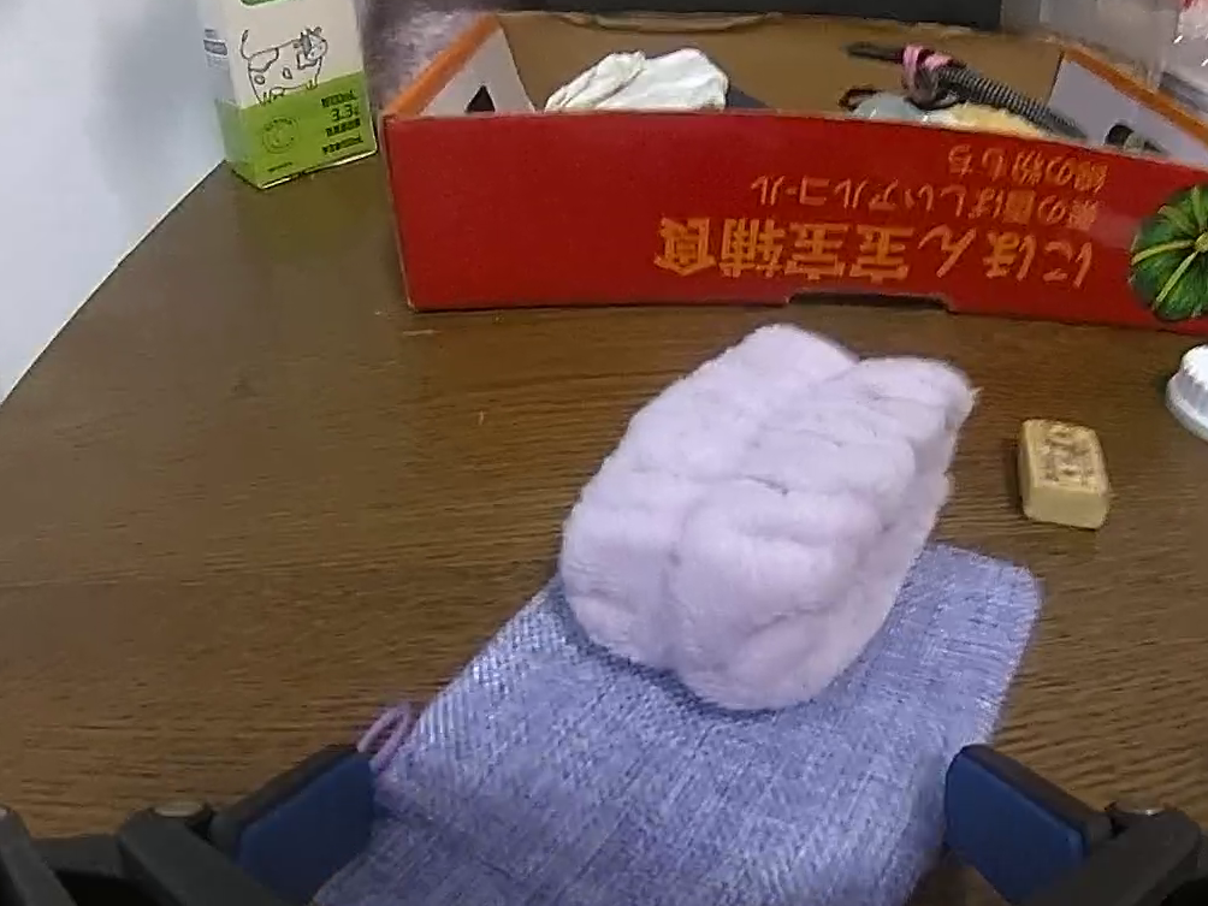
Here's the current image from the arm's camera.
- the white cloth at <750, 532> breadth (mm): 62
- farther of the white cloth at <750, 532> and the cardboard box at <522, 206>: cardboard box
